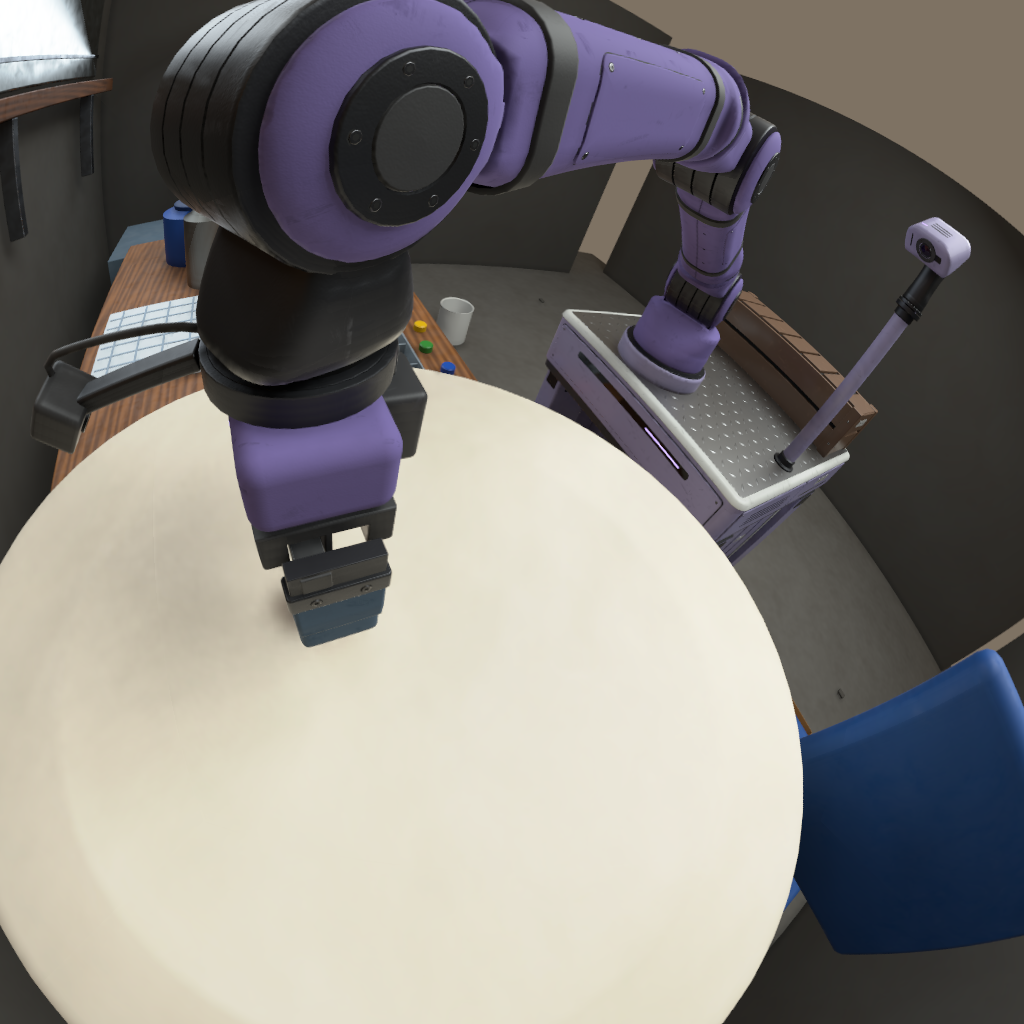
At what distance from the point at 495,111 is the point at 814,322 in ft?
11.411

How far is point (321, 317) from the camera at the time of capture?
3.96 inches

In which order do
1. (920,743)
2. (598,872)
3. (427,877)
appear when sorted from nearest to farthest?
(427,877)
(598,872)
(920,743)

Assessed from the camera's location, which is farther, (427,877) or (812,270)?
(812,270)

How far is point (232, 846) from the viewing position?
0.175 meters

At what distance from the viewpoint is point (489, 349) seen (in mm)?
2493

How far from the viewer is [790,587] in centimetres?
205.1

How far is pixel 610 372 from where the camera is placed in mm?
853

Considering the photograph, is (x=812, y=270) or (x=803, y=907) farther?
(x=812, y=270)

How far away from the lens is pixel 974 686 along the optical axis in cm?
28.1

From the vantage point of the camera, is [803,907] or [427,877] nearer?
[427,877]

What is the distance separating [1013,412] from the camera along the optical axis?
1.470 m

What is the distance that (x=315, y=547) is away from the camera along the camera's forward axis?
15.1 cm

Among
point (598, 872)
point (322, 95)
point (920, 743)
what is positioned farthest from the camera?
point (920, 743)

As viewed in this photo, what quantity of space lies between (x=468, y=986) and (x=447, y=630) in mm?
241

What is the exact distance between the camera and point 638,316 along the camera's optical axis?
3.404 ft

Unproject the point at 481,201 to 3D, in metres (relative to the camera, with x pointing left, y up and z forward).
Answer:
(0.222, 2.261, 2.793)

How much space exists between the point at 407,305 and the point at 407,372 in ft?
0.154

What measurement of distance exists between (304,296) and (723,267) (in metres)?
0.649

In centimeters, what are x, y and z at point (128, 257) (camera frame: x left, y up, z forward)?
(139.1, 92.3, 105.4)

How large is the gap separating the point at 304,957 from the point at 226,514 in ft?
1.007

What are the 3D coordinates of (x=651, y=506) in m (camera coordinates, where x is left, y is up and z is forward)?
(-0.149, 0.006, 0.473)

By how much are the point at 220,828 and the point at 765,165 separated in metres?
0.625
